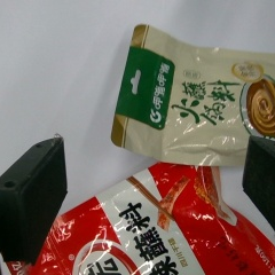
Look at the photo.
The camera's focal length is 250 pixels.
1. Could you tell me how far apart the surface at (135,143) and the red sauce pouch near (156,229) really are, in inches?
That's roughly 3.2 inches.
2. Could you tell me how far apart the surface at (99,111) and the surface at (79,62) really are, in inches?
That's roughly 2.5 inches.
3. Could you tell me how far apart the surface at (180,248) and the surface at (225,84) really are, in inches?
That's roughly 6.1 inches.
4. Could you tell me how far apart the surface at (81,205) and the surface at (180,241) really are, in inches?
That's roughly 3.8 inches.
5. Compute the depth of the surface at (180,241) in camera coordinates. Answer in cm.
About 21.7 centimetres from the camera.
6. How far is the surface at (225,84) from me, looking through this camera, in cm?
That's 23.6 centimetres.
